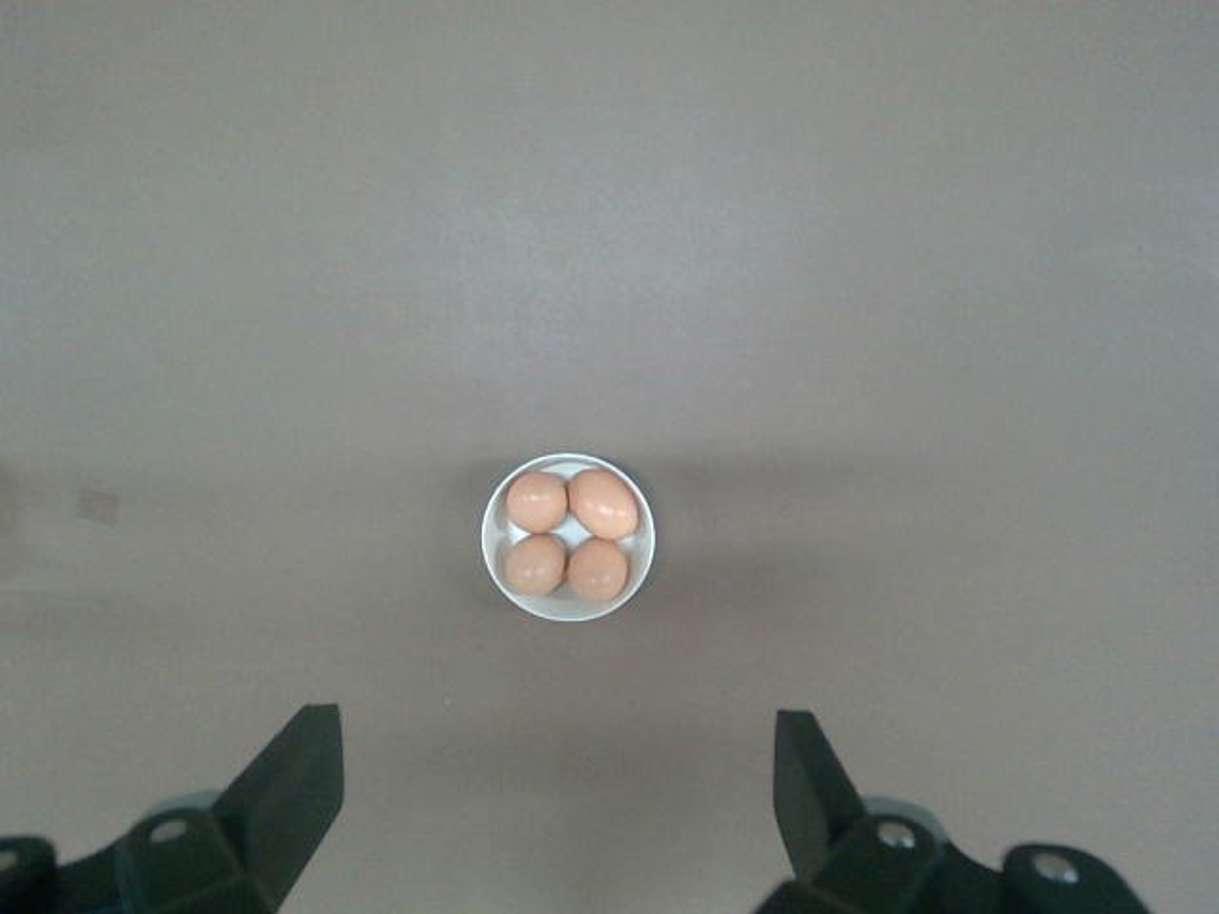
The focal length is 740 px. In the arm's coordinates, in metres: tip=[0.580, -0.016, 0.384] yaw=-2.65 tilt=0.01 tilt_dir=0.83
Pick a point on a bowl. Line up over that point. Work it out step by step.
Bowl: at (560, 604)
Where the gripper would land: (598, 485)
Error right in the picture ≈ -0.028 m
Error up in the picture ≈ -0.084 m
Picture right, in the arm's axes = (cos(yaw), sin(yaw)) = (cos(-2.65), sin(-2.65)) = (-0.882, -0.472)
Picture up, in the arm's axes = (-sin(yaw), cos(yaw)) = (0.472, -0.882)
Move = error right × picture right + error up × picture up = -0.028 × (-0.882, -0.472) + (-0.084) × (0.472, -0.882) = (-0.015, 0.087) m
New position = tip + move = (0.580, -0.016) + (-0.015, 0.087) = (0.565, 0.071) m
Length of the move = √((-0.015)² + 0.087²) = 0.088 m
Lined up before the move (within 0.02 m)? 0.088 ≥ 0.02, so no
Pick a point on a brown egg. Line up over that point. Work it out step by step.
Brown egg: at (602, 503)
Where the gripper would land: (598, 485)
Error right in the picture ≈ 0.003 m
Error up in the picture ≈ -0.012 m
Picture right, in the arm's axes = (cos(yaw), sin(yaw)) = (cos(-2.65), sin(-2.65)) = (-0.882, -0.472)
Picture up, in the arm's axes = (-sin(yaw), cos(yaw)) = (0.472, -0.882)
Move = error right × picture right + error up × picture up = 0.003 × (-0.882, -0.472) + (-0.012) × (0.472, -0.882) = (-0.008, 0.009) m
New position = tip + move = (0.580, -0.016) + (-0.008, 0.009) = (0.572, -0.007) m
Length of the move = √((-0.008)² + 0.009²) = 0.012 m
Lined up before the move (within 0.02 m)? 0.012 < 0.02, so yes
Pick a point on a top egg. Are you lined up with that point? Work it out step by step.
Top egg: at (536, 496)
Where the gripper would land: (598, 485)
Error right in the picture ≈ -0.042 m
Error up in the picture ≈ -0.005 m
Picture right, in the arm's axes = (cos(yaw), sin(yaw)) = (cos(-2.65), sin(-2.65)) = (-0.882, -0.472)
Picture up, in the arm's axes = (-sin(yaw), cos(yaw)) = (0.472, -0.882)
Move = error right × picture right + error up × picture up = -0.042 × (-0.882, -0.472) + (-0.005) × (0.472, -0.882) = (0.035, 0.024) m
New position = tip + move = (0.580, -0.016) + (0.035, 0.024) = (0.615, 0.008) m
Length of the move = √(0.035² + 0.024²) = 0.042 m
Lined up (within 0.02 m)? 0.042 ≥ 0.02, so no
